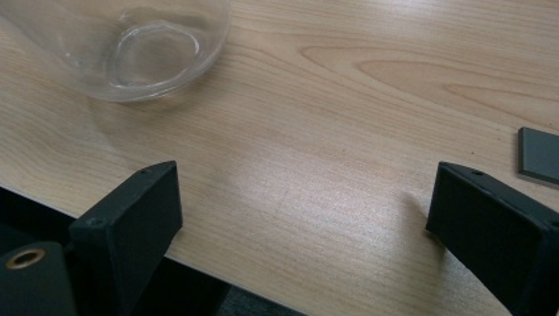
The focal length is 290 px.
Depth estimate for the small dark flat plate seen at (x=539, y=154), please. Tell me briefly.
The camera is separated from the small dark flat plate seen at (x=539, y=154) by 4.2 inches.

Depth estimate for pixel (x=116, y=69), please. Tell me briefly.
The camera is separated from pixel (x=116, y=69) by 5.3 inches.

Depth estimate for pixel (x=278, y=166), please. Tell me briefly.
The camera is separated from pixel (x=278, y=166) by 4.3 inches.

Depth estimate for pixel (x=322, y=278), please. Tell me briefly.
The camera is separated from pixel (x=322, y=278) by 3.6 inches.

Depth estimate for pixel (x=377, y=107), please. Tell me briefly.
The camera is separated from pixel (x=377, y=107) by 4.8 inches.

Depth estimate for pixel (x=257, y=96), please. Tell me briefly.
The camera is separated from pixel (x=257, y=96) by 4.9 inches.

